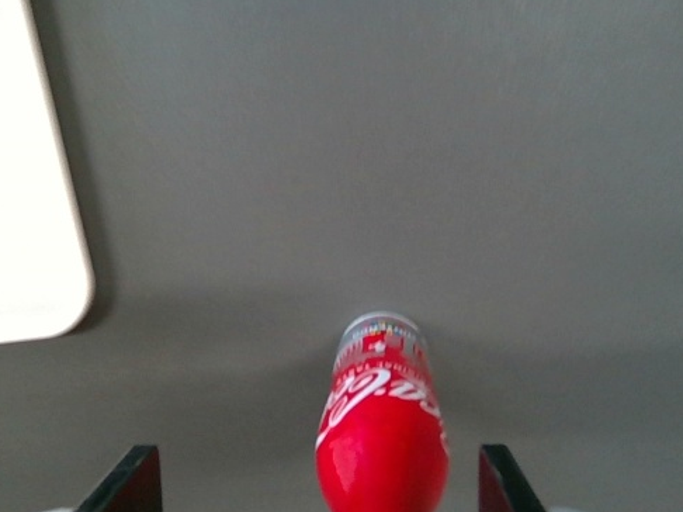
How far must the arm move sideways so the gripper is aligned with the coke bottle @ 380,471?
2.0cm right

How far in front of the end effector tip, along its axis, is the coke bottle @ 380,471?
1.2cm

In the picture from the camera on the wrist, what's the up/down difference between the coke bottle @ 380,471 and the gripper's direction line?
1.1cm down

